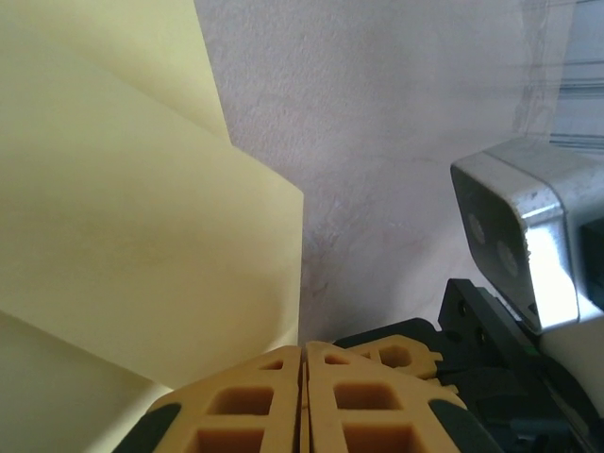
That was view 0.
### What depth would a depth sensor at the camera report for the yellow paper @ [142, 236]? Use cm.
Along the camera's viewing axis, the yellow paper @ [142, 236] is 7.5 centimetres out.

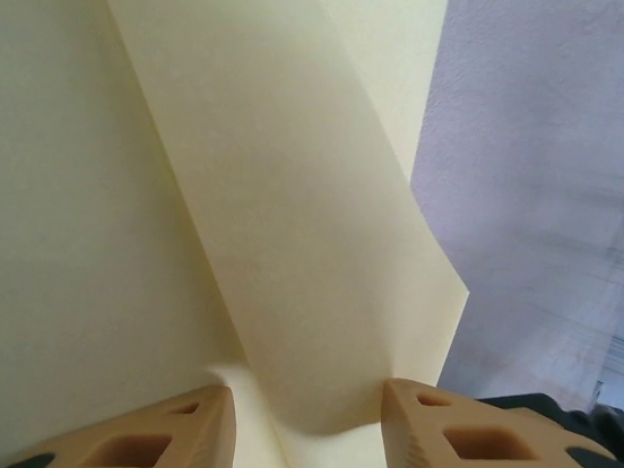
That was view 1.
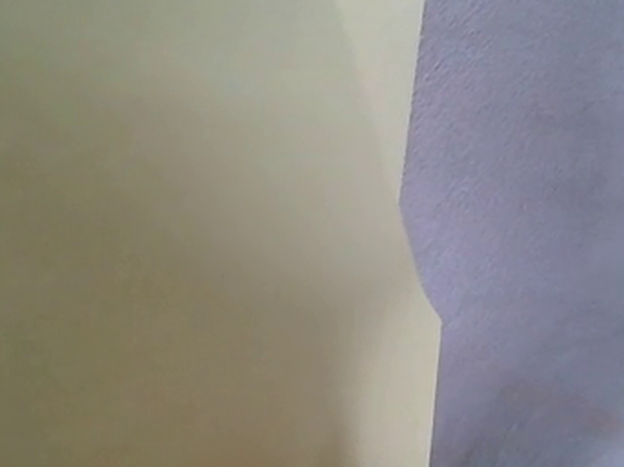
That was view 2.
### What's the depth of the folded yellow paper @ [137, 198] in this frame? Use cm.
The distance between the lens and the folded yellow paper @ [137, 198] is 6.7 centimetres.

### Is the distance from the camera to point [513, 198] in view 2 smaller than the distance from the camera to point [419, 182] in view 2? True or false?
False

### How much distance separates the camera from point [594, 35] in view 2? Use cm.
Point [594, 35] in view 2 lies at roughly 14.0 centimetres from the camera.

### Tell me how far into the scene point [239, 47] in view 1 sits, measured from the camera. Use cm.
Point [239, 47] in view 1 sits 7.1 centimetres from the camera.

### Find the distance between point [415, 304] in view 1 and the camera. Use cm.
The range from the camera to point [415, 304] in view 1 is 12.9 centimetres.

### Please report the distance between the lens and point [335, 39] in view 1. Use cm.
Point [335, 39] in view 1 sits 8.6 centimetres from the camera.

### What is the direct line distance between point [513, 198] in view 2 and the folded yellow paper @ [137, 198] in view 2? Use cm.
Straight-line distance, point [513, 198] in view 2 to the folded yellow paper @ [137, 198] in view 2: 8.3 centimetres.

